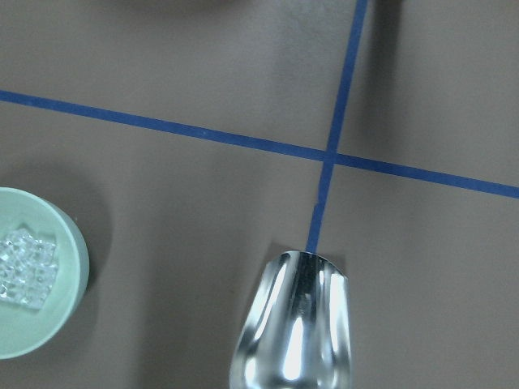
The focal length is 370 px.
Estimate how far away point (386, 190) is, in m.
0.341
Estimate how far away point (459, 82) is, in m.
0.342
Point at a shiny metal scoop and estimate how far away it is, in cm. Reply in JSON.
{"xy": [293, 346], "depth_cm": 31.1}
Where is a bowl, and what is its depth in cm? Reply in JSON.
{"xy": [26, 328], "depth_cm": 32.5}
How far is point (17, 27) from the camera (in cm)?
36.0
